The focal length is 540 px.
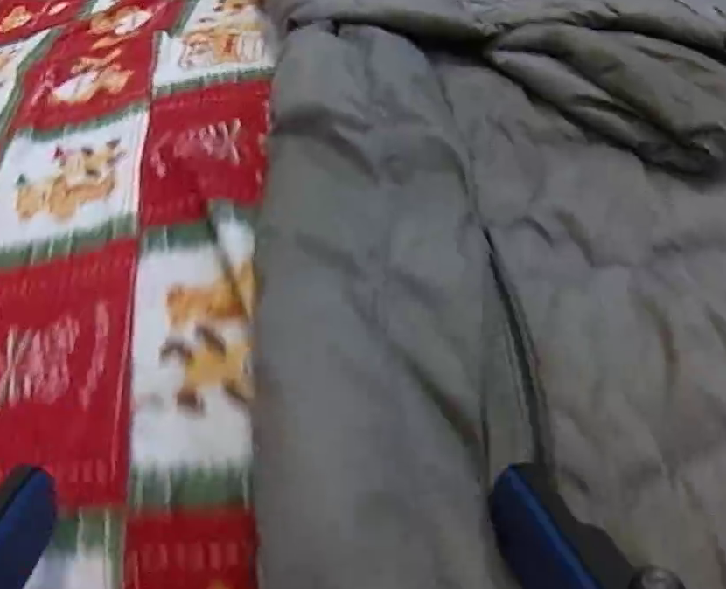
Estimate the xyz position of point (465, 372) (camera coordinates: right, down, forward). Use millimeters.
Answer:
(22, 16, 112)

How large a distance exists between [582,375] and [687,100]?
135 millimetres

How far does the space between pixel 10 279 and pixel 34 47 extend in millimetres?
229

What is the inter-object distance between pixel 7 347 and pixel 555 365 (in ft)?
0.51

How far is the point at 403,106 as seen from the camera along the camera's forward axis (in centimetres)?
17.5

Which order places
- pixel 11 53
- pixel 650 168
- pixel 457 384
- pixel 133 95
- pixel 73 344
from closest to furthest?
pixel 457 384 < pixel 73 344 < pixel 650 168 < pixel 133 95 < pixel 11 53

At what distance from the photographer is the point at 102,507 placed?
0.360 feet

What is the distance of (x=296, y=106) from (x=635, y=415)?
0.467 feet

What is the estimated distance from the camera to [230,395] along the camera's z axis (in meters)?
0.13

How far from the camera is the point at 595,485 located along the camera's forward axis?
107 millimetres

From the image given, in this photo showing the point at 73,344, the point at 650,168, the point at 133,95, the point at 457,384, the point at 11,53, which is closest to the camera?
the point at 457,384

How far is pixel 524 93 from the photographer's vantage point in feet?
0.60

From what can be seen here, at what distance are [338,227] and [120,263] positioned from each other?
76 millimetres

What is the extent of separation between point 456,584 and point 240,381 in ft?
0.24

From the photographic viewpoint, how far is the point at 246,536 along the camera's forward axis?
0.358ft

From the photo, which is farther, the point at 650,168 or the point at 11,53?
the point at 11,53

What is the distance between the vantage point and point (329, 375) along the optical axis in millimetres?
105

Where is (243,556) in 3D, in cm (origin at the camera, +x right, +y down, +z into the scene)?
(-2.5, 5.8, 10.6)

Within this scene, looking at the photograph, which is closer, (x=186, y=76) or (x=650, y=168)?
(x=650, y=168)

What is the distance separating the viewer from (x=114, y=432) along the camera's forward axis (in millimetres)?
122

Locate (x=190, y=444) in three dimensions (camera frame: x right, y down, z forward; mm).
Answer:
(-42, 37, 122)

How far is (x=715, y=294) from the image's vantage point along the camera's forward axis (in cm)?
14.0
